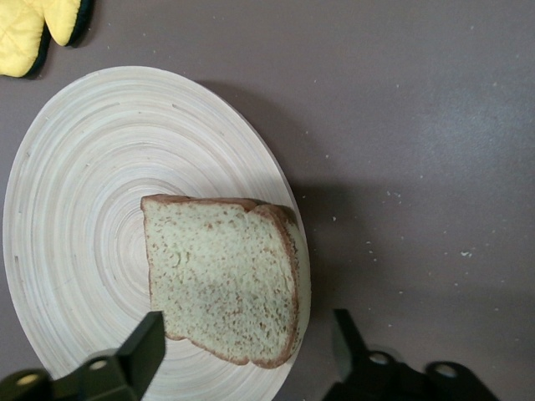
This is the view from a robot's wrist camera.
Compute the x-y correction (gripper frame, no approach) needed to point the gripper at the plate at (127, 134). Use cm. No need to be exact.
Answer:
10 to the left and 10 up
Estimate how much forward motion is left before the fingertips draw level with the plate. Use cm. No need to be exact.
Answer:
11
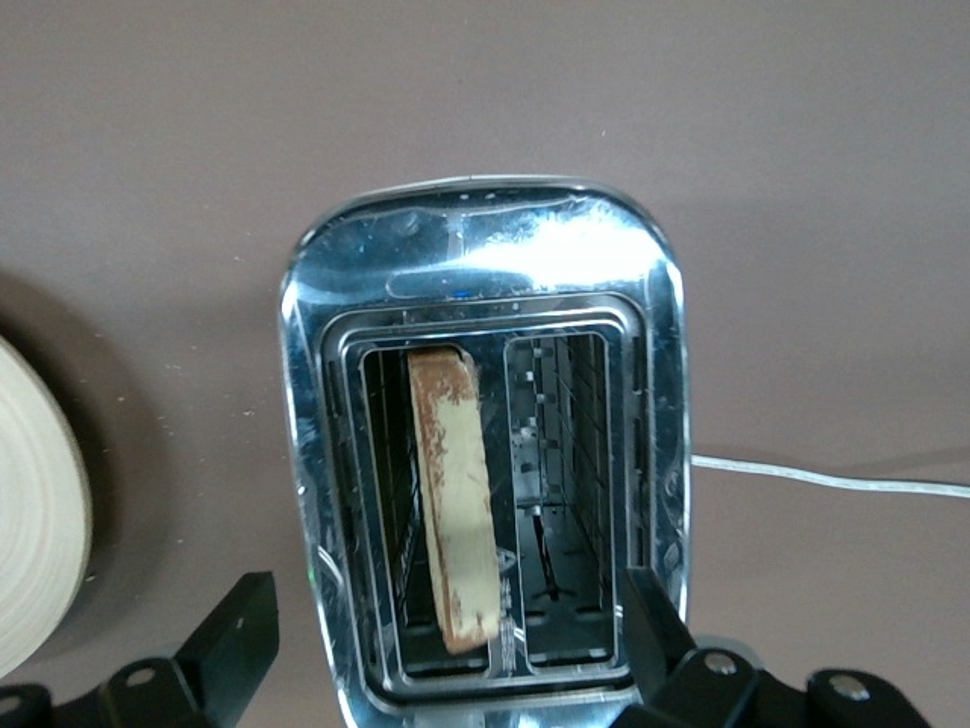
Estimate how much forward motion is left before the fingertips draw level with the plate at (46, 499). Use cm. No need to be exact.
Answer:
21
